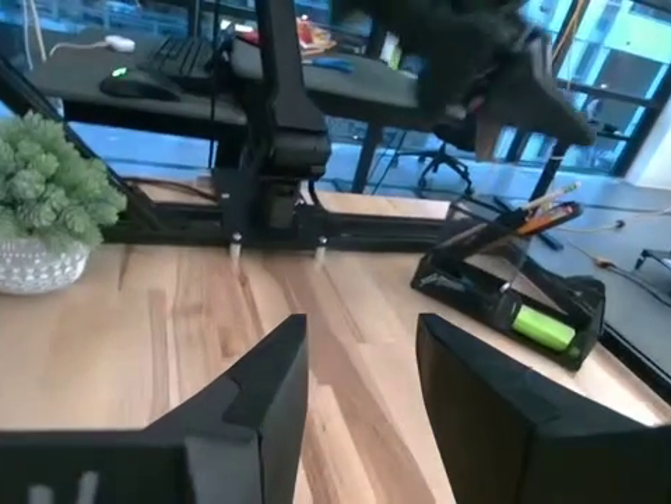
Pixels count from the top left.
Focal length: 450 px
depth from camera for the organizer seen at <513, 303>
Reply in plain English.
The organizer seen at <513, 303> sits about 49.4 centimetres away.
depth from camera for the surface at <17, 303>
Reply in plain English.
The surface at <17, 303> sits about 37.6 centimetres away.
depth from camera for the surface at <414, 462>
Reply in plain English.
The surface at <414, 462> sits about 33.9 centimetres away.
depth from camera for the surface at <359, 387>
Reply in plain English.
The surface at <359, 387> sits about 39.2 centimetres away.
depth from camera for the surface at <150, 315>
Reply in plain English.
The surface at <150, 315> sits about 40.4 centimetres away.
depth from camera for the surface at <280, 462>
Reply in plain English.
The surface at <280, 462> sits about 7.0 centimetres away.
